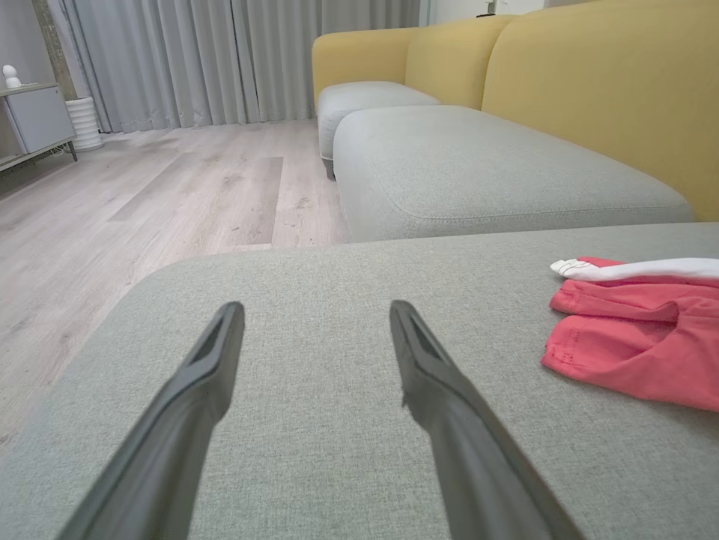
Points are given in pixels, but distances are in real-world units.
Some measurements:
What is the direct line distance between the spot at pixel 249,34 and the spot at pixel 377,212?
3.16 meters.

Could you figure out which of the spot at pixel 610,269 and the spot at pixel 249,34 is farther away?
The spot at pixel 249,34.

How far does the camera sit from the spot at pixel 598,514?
0.19 meters.

